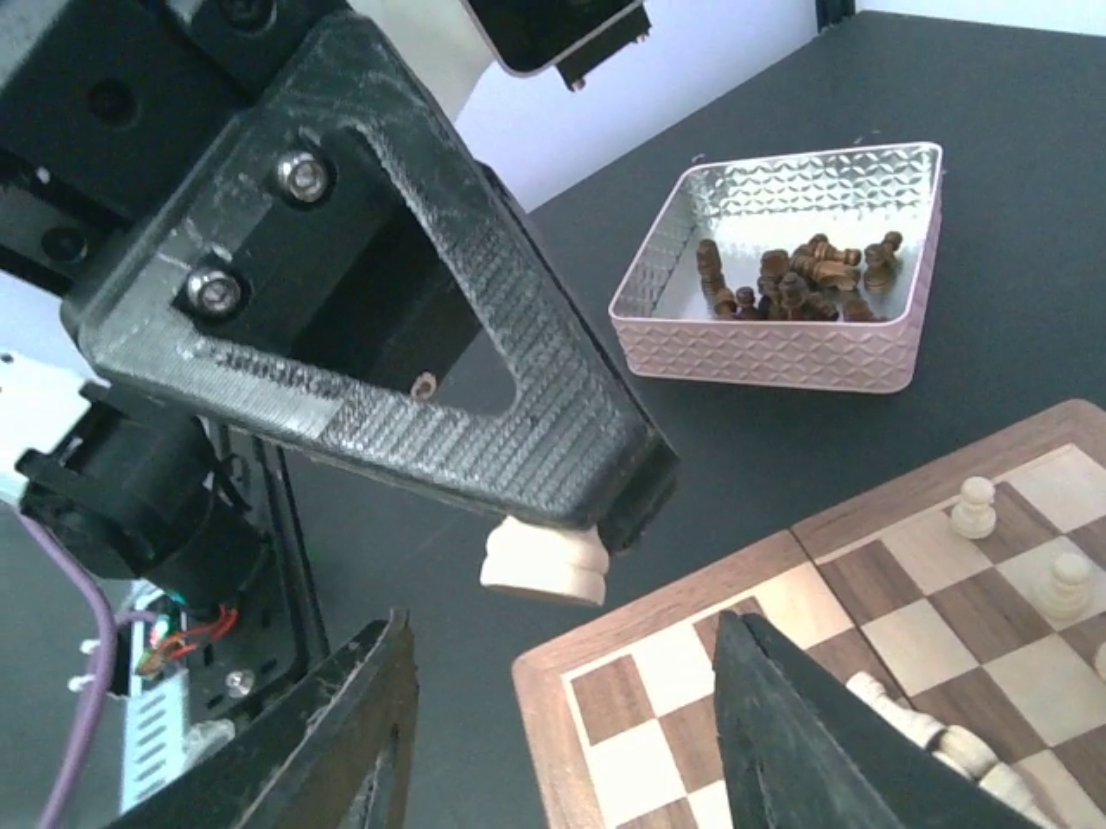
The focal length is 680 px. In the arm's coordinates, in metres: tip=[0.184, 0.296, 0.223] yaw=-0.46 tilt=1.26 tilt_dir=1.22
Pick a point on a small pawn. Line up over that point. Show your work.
Small pawn: at (973, 517)
Going straight down, the gripper lands at: (565, 651)
Error right in the picture ≈ 0.115 m
Error up in the picture ≈ 0.119 m
Picture right, in the arm's axes = (cos(yaw), sin(yaw)) = (cos(-0.46), sin(-0.46)) = (0.896, -0.444)
Picture up, in the arm's axes = (-sin(yaw), cos(yaw)) = (0.444, 0.896)
Move = error right × picture right + error up × picture up = 0.115 × (0.896, -0.444) + 0.119 × (0.444, 0.896) = (0.156, 0.056) m
New position = tip + move = (0.184, 0.296) + (0.156, 0.056) = (0.340, 0.352) m
Length of the move = √(0.156² + 0.056²) = 0.166 m
Lined up before moving (within 0.02 m)? 0.166 ≥ 0.02, so no
